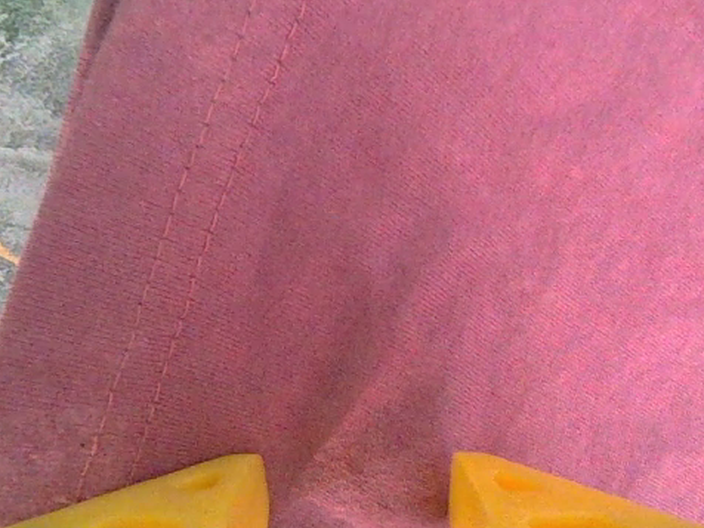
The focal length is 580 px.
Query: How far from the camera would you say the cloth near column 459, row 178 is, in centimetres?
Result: 9.2 cm.
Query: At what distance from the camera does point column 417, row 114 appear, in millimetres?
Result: 89 mm.
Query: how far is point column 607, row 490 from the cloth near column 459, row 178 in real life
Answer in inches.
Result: 2.7 in.
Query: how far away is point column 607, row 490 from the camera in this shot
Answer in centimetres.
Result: 11.2 cm.
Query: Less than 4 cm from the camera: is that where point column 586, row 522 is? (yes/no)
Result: No.
